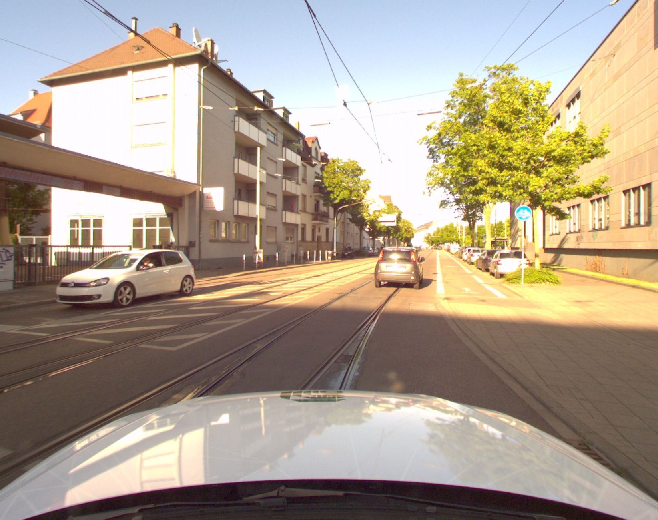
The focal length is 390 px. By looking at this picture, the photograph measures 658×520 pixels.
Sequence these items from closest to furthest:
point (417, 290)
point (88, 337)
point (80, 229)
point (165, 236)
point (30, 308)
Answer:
1. point (88, 337)
2. point (30, 308)
3. point (417, 290)
4. point (80, 229)
5. point (165, 236)

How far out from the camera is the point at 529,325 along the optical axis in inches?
318

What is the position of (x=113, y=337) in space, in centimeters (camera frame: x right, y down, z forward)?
(-358, 125, 623)

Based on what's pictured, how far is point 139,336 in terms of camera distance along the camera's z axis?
622 centimetres

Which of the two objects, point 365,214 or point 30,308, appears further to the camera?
point 365,214

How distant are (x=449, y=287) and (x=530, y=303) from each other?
3.89 m

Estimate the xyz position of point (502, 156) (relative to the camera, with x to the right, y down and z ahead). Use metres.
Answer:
(7.46, -4.47, 17.23)

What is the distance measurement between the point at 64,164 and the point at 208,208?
9.01 m

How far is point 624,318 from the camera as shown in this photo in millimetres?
9145

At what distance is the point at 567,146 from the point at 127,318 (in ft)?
55.3

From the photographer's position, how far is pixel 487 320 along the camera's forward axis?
8.49m

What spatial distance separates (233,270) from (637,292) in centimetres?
1832

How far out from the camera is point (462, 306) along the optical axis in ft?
33.8

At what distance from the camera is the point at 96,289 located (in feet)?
28.7

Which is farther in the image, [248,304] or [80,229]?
[80,229]

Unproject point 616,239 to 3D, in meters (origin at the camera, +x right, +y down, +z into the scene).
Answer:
(13.36, -0.95, 19.06)

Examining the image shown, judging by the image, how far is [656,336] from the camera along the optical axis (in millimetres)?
7251

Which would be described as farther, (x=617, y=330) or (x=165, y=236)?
(x=165, y=236)

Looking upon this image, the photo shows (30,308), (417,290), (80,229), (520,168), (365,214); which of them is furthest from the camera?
(365,214)

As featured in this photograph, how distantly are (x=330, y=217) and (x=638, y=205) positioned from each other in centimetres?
3595

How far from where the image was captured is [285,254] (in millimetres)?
29176

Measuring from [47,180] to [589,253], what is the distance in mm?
26993

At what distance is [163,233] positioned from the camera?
1088 inches
